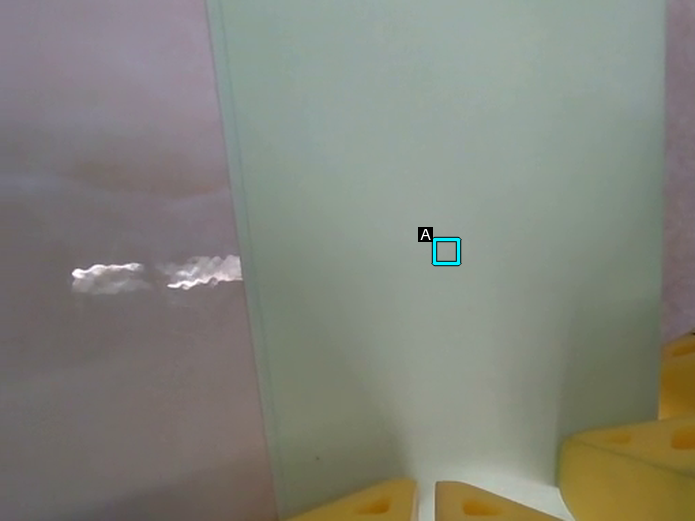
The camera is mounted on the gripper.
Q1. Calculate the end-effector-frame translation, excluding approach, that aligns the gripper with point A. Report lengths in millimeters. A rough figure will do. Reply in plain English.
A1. To aim the arm at point A, jog it 3 mm to the right and 40 mm up.

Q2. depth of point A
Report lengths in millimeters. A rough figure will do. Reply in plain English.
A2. The estimated depth of point A from the camera is 92 mm.

